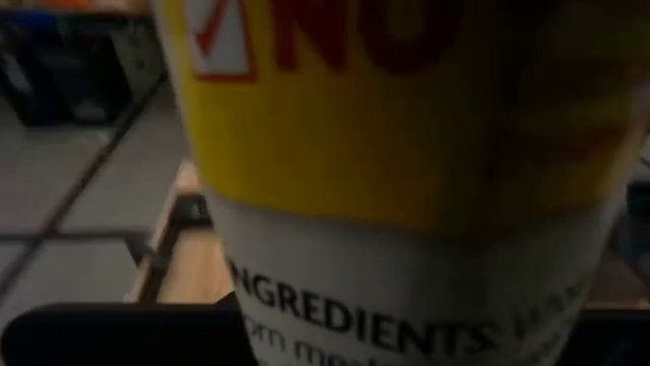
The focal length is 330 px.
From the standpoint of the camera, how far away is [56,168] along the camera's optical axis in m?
2.02

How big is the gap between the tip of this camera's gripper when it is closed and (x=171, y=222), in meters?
0.51

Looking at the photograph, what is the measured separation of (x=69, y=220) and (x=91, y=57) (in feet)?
3.84

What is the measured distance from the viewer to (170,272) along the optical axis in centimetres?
48.1

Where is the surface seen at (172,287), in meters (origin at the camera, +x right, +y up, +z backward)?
(-0.220, -0.144, -0.464)

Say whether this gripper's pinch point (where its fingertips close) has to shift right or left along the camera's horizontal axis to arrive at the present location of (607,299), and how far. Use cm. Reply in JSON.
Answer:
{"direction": "right", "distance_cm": 38.3}

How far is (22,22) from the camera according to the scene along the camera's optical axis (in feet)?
7.58

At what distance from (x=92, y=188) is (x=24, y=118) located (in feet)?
3.42

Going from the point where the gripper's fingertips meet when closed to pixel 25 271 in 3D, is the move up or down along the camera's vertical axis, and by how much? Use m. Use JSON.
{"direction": "down", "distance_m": 0.366}

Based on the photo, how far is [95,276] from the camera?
1.45 metres

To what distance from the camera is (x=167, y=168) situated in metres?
2.07

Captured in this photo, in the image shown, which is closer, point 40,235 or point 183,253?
point 183,253

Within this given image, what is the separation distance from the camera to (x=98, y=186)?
191.4cm

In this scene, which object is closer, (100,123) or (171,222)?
(171,222)

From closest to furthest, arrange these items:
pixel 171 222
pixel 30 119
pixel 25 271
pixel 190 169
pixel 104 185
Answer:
pixel 171 222 < pixel 190 169 < pixel 25 271 < pixel 104 185 < pixel 30 119

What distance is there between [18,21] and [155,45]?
142.9cm

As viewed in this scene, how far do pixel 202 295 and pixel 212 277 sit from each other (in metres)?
0.03

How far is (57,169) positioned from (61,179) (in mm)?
129

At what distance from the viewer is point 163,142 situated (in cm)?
228.7

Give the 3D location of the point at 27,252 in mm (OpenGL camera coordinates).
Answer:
(-1410, -315, -1533)

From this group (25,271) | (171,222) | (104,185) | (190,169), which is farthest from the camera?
(104,185)

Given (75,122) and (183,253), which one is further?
(75,122)

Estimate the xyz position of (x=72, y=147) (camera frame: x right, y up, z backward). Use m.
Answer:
(-1.718, 0.255, -2.196)

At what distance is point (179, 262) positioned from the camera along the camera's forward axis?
0.50 meters

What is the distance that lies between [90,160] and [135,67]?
1537mm

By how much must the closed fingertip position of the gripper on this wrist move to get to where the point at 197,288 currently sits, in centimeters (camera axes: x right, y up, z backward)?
(-19.4, -12.6, -35.4)

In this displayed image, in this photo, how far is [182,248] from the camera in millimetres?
516
